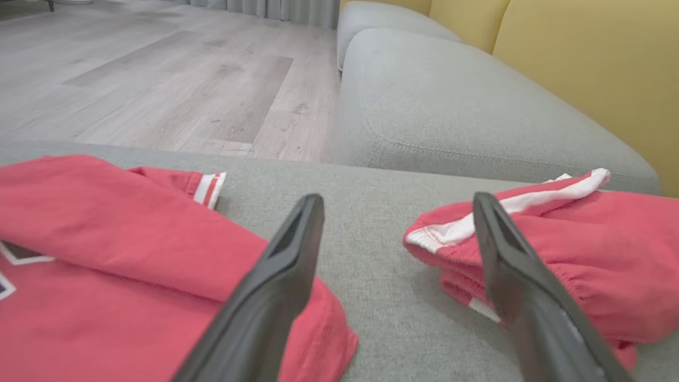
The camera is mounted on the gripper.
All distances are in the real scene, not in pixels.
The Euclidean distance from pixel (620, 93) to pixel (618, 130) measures 8.9 centimeters.
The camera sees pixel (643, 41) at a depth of 71.1 centimeters.
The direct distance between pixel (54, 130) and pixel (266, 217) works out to 114.1 centimeters.
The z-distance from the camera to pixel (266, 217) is 27.8 centimeters.
